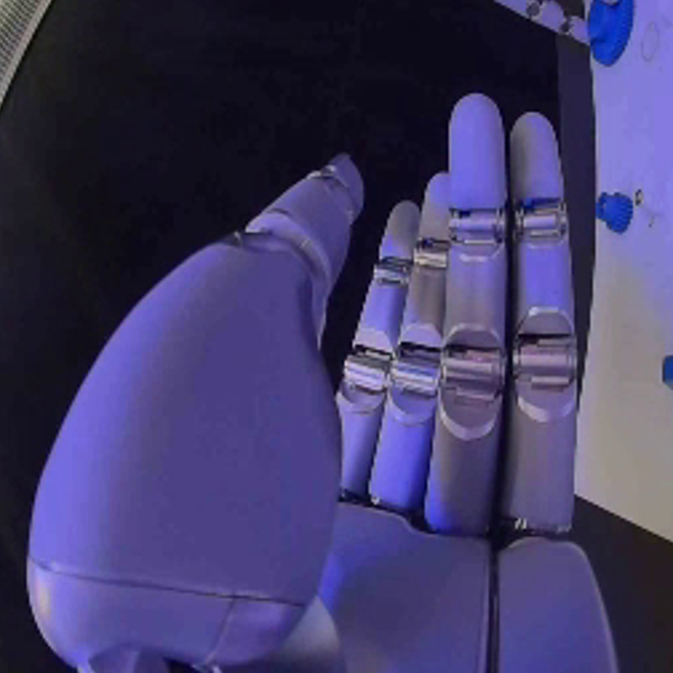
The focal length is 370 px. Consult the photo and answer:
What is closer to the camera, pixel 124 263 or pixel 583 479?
pixel 583 479

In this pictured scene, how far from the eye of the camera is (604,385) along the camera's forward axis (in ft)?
0.677

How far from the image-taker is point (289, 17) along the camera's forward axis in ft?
2.103

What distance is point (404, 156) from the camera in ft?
1.900

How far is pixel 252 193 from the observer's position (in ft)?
2.019

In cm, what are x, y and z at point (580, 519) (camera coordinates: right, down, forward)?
(16.6, 10.1, 20.9)

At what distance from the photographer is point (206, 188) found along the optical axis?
2.065ft

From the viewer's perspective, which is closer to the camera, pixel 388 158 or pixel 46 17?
pixel 388 158

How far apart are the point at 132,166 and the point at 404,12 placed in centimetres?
62.5

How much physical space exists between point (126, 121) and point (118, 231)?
0.730ft

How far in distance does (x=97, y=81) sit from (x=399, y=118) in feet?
2.524

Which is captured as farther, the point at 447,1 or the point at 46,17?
the point at 46,17

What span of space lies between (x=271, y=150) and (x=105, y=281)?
1.307 ft

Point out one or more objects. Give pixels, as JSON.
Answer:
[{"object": "wheel", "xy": [604, 20]}]

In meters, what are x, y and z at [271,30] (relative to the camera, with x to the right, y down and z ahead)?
(-0.128, -0.510, 0.644)

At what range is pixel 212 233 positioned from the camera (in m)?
0.620

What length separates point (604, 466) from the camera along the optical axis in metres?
0.196

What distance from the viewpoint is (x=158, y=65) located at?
684 mm
